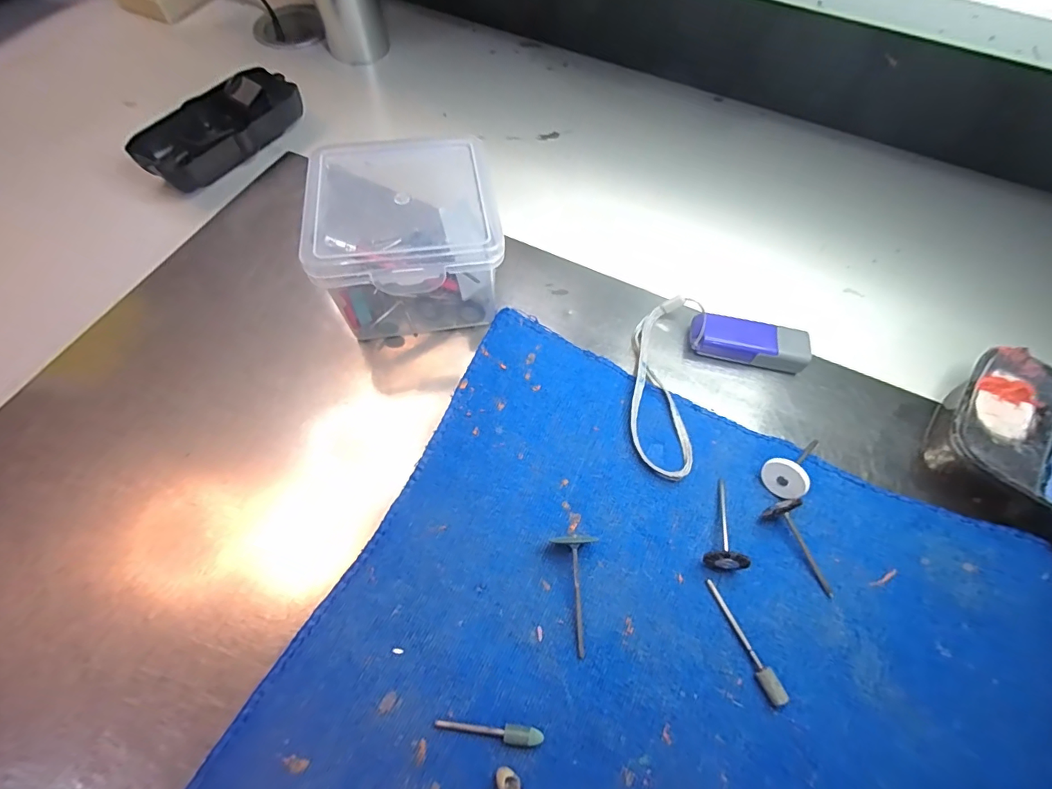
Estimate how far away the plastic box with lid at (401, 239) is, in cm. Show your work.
Edge pixels: (299, 239), (504, 239)
True size ≈ 11.0 cm
Apparent size = 504 - 299 = 205 px
Focal length ≈ 460 px
Depth = focal length · true size / apparent size = 460 · 11.0 / 205 = 24.7 cm
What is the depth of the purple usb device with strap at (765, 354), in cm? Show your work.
Edge pixels: (648, 468), (799, 330)
True size ≈ 10.9 cm
Apparent size = √((799 - 648)² + (468 - 330)²) = 205 px
Depth = focal length · true size / apparent size = 460 · 10.9 / 205 = 24.5 cm
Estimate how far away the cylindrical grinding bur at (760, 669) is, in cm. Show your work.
Edge pixels: (707, 579), (783, 707)
True size ≈ 6.1 cm
Apparent size = √((783 - 707)² + (707 - 579)²) = 149 px
Depth = focal length · true size / apparent size = 460 · 6.1 / 149 = 18.8 cm
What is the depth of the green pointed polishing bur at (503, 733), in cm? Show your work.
Edge pixels: (435, 726), (544, 739)
True size ≈ 4.2 cm
Apparent size = √((544 - 435)² + (739 - 726)²) = 110 px
Depth = focal length · true size / apparent size = 460 · 4.2 / 110 = 17.6 cm
